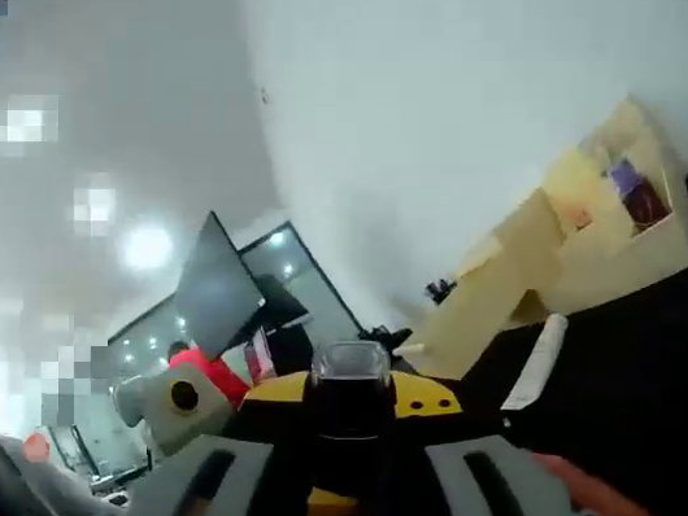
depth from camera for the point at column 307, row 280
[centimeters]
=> 277.2 centimeters
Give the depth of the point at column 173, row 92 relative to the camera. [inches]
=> 45.1 inches
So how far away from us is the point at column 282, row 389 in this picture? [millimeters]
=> 95 millimeters
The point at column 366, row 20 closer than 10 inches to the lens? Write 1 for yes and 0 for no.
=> 0
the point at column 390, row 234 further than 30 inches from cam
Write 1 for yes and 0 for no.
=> 1
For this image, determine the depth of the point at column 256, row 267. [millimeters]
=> 2840 millimeters
